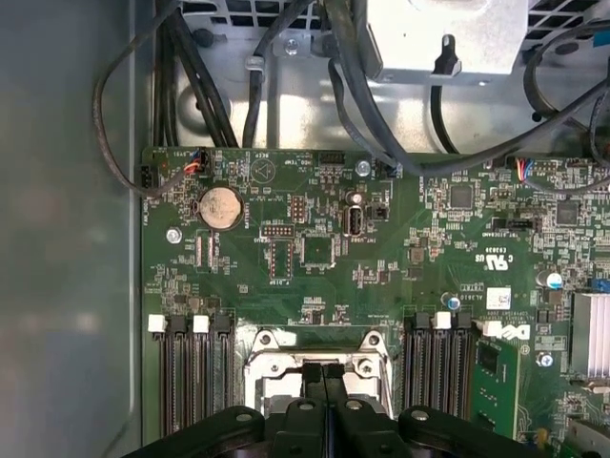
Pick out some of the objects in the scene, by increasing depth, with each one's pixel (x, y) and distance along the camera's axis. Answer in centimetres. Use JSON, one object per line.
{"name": "silver screw", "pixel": [421, 416], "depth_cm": 10.7}
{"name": "black cable", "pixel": [351, 129], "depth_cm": 13.5}
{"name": "black cable", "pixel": [288, 15], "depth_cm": 17.3}
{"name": "black cable", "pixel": [535, 97], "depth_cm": 18.2}
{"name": "black cable", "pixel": [505, 146], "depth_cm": 18.4}
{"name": "silver screw", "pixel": [173, 235], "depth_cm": 18.8}
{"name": "cylindrical capacitor", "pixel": [450, 300], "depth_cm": 18.9}
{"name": "black cable", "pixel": [190, 49], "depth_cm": 19.0}
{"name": "silver screw", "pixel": [363, 169], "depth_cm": 19.1}
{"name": "cylindrical capacitor", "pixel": [547, 279], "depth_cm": 19.1}
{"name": "green circuit board", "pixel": [321, 249], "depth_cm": 19.3}
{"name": "black memory slot", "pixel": [440, 353], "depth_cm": 19.4}
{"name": "black cable", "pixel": [203, 103], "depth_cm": 19.5}
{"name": "black cable", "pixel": [436, 93], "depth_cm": 19.9}
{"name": "silver screw", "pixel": [291, 46], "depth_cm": 19.9}
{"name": "silver screw", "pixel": [544, 360], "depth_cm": 19.9}

